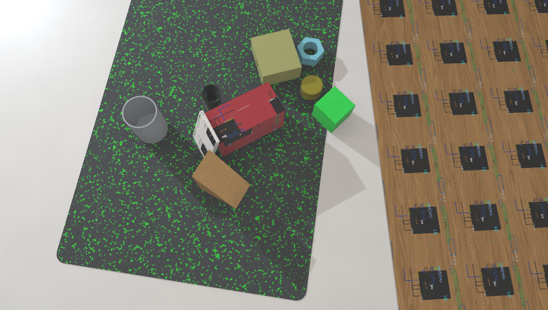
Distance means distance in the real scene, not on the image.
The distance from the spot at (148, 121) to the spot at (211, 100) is 10.2 centimetres.
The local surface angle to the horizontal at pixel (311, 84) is 0°.
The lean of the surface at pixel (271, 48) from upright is 90°.
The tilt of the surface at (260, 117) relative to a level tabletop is 0°.
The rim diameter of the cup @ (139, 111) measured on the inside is 4.4 centimetres.
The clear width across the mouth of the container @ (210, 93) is 2.7 centimetres.
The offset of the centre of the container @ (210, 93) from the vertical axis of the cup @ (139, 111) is 10.2 centimetres.
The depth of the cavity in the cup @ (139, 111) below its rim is 6.1 centimetres.
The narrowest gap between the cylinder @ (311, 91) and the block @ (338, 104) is 1.4 centimetres.
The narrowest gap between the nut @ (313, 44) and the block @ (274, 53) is 0.7 centimetres.
